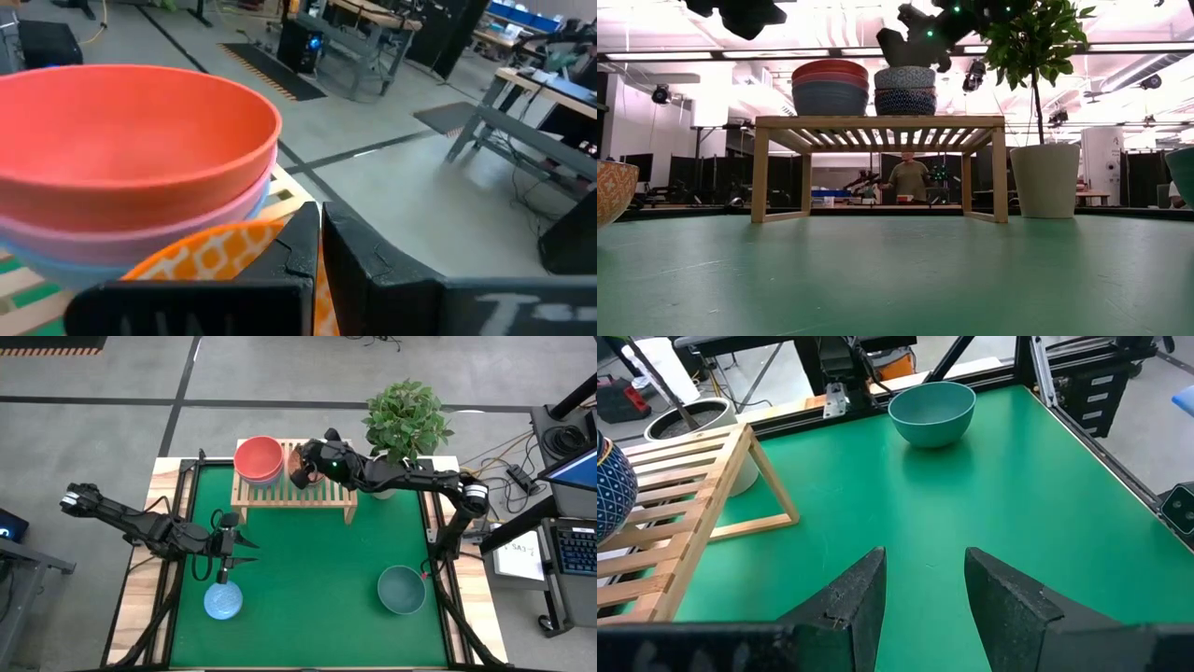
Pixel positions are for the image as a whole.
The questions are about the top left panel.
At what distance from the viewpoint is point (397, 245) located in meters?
1.56

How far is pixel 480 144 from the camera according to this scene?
2.56 meters

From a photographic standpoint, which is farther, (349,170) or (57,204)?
(349,170)

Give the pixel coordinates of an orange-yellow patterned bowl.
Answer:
(215, 252)

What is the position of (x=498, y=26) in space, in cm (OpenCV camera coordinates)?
(233.4, -166.4, 349.2)

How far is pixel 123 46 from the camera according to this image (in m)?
2.73

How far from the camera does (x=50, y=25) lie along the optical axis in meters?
1.66

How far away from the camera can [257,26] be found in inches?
162.31

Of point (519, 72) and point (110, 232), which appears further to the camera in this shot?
point (519, 72)

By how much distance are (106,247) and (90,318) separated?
0.321 feet

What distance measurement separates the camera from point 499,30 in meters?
3.49

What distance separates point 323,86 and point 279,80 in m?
0.44

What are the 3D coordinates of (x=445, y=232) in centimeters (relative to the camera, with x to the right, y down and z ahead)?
(84.6, 36.3, 173.4)

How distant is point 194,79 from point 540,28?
430.0 centimetres

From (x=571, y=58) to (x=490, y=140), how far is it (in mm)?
752

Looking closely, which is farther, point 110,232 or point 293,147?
point 293,147

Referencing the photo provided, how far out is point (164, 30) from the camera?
3.27m

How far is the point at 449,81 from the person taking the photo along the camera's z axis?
4177 millimetres
